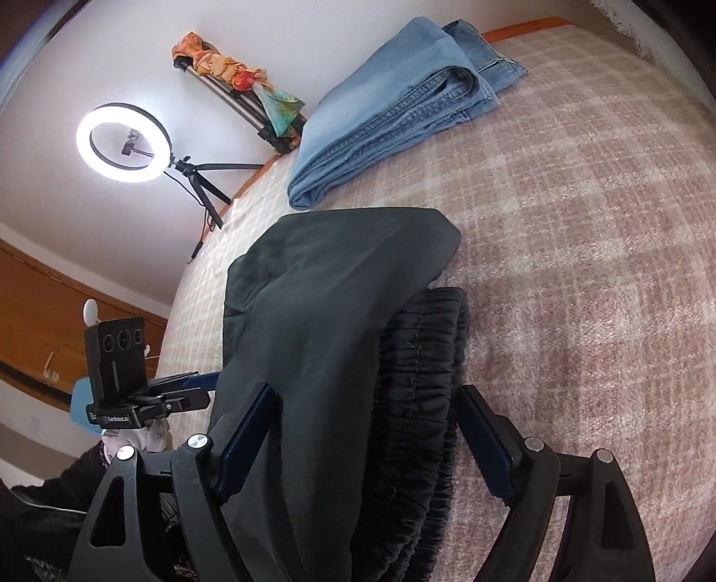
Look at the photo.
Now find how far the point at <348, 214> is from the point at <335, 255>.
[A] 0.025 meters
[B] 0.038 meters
[B]
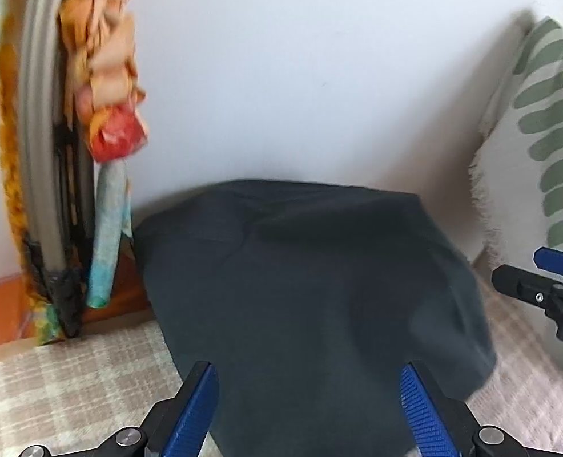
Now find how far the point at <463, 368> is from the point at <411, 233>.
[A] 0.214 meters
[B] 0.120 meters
[B]
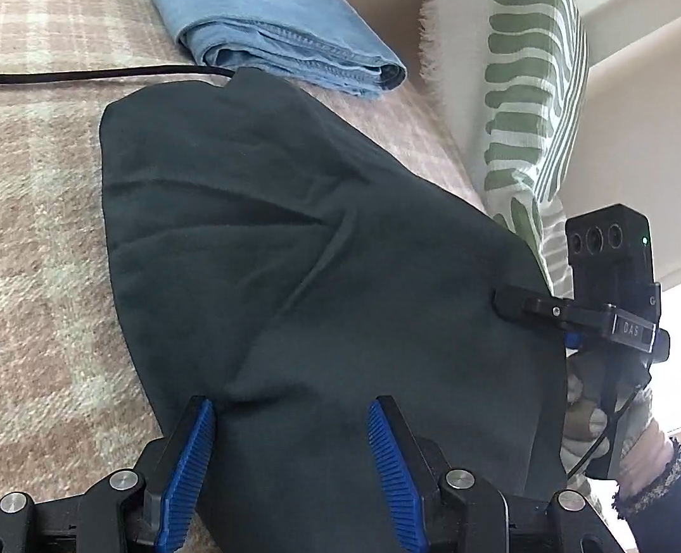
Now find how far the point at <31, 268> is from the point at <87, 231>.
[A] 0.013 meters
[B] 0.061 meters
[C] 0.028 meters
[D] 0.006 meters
[C]
